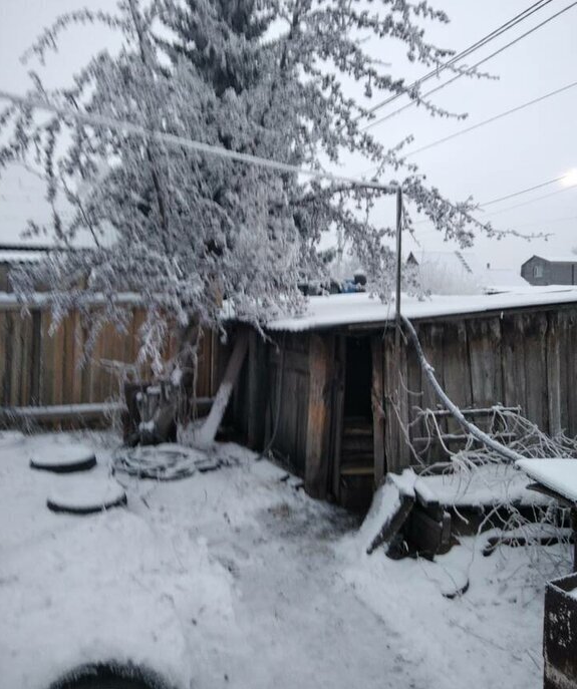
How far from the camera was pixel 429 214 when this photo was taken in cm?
763

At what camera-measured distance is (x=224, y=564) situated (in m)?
4.85

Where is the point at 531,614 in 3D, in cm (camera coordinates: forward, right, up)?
(409, 195, -217)

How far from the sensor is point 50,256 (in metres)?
6.90

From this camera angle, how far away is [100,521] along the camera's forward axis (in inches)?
183

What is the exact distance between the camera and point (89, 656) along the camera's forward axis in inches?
112

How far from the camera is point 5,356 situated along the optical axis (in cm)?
845

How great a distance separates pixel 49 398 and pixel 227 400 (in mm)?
3151

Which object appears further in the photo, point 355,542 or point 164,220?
point 164,220

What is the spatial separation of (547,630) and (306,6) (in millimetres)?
7955

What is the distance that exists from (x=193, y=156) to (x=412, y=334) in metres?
4.03

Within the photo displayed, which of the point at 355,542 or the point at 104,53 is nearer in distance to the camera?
the point at 355,542

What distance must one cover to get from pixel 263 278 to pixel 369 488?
322 centimetres

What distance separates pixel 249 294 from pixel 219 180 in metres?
1.75

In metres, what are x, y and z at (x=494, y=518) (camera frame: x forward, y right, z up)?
(5.24, 2.12, -1.79)

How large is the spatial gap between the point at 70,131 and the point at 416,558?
6.55 m

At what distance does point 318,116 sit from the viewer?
26.3 ft

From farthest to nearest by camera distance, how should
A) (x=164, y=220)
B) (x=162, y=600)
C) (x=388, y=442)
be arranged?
1. (x=164, y=220)
2. (x=388, y=442)
3. (x=162, y=600)

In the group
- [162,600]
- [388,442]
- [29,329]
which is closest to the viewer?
[162,600]

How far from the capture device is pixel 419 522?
507 centimetres

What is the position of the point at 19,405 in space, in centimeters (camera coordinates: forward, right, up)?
(855, -452, -103)

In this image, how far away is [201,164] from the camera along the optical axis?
7.46 meters

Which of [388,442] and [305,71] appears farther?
[305,71]
